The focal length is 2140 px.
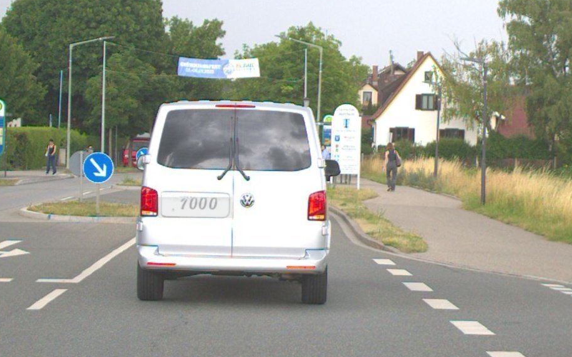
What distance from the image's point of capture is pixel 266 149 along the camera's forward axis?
19.9m

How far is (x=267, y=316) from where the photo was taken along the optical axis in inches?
745

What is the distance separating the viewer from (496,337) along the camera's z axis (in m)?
17.3

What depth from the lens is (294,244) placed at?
1986 centimetres

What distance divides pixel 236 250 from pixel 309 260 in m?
0.69

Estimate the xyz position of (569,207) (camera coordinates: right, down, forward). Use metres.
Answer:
(6.51, 0.65, 49.14)

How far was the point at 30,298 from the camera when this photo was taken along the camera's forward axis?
2050 centimetres

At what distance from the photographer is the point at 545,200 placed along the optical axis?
165 ft

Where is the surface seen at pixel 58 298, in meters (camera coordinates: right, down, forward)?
(-2.18, 1.15, 20.51)

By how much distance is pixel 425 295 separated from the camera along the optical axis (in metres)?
22.3

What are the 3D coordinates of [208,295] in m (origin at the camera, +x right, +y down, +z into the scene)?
(-0.77, 1.16, 21.30)

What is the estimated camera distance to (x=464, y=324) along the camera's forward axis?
1859 centimetres

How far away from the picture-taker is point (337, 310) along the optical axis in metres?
20.1
